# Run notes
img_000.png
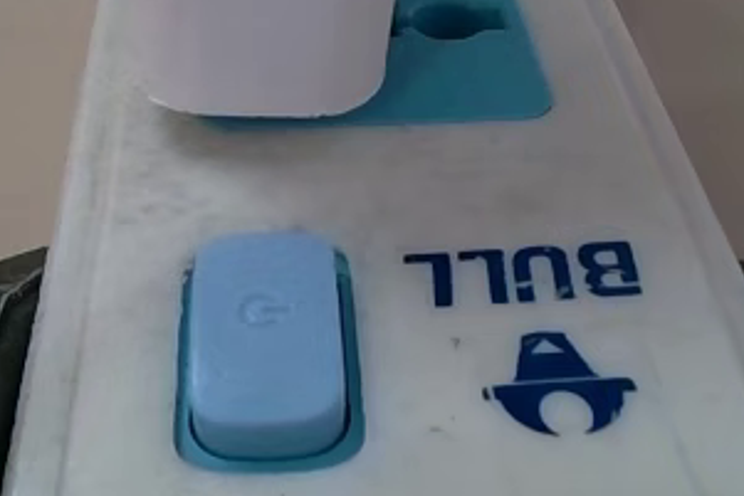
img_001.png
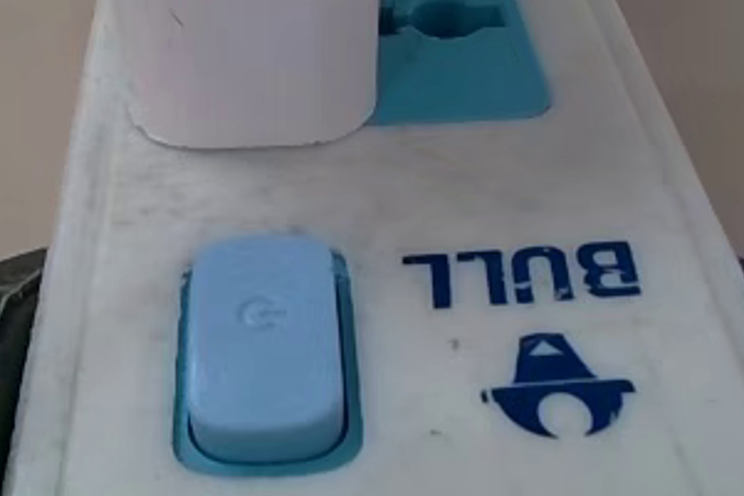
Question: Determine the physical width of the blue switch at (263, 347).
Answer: 1.2cm.

